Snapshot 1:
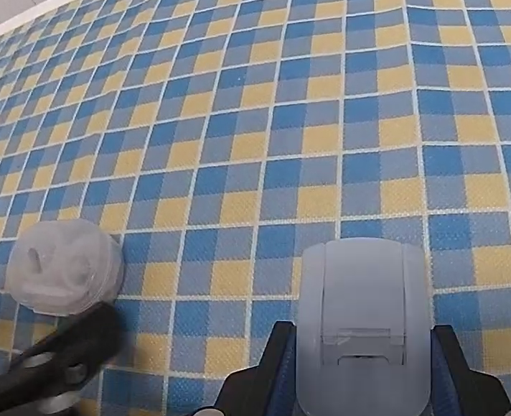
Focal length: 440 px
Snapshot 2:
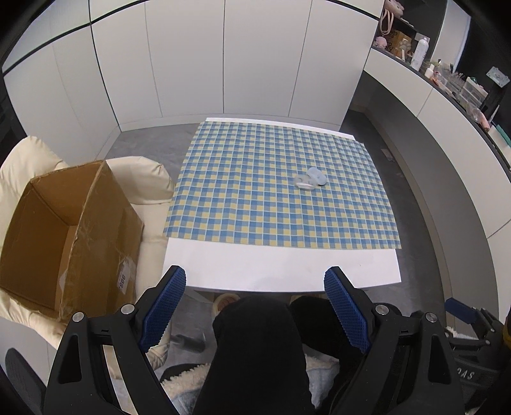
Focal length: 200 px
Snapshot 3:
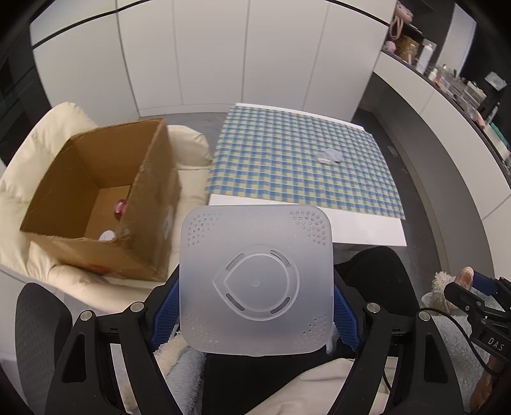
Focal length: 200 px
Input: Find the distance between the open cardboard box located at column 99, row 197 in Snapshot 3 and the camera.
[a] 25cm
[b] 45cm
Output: [b]
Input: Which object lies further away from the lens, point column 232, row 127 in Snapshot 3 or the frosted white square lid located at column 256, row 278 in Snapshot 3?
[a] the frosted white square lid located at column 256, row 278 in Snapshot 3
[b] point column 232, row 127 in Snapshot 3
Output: [b]
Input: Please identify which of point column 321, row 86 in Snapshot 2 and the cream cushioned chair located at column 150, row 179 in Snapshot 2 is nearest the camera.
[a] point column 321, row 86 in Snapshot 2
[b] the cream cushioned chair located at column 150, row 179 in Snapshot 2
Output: [b]
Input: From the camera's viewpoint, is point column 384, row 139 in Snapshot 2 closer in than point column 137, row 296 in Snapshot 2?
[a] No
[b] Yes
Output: [a]
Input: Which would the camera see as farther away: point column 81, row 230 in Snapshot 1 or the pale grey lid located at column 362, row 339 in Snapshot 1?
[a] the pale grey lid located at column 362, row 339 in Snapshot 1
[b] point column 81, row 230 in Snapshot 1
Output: [b]
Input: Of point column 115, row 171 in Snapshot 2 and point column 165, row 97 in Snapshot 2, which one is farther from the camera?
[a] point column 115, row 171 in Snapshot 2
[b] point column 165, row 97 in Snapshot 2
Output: [b]
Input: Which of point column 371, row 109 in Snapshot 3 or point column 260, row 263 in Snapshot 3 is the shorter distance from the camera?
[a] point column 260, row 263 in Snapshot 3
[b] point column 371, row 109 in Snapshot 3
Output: [a]
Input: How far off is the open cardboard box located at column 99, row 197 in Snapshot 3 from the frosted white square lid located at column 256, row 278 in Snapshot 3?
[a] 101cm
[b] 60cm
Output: [b]
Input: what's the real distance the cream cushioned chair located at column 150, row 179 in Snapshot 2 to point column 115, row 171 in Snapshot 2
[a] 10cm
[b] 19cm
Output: [a]
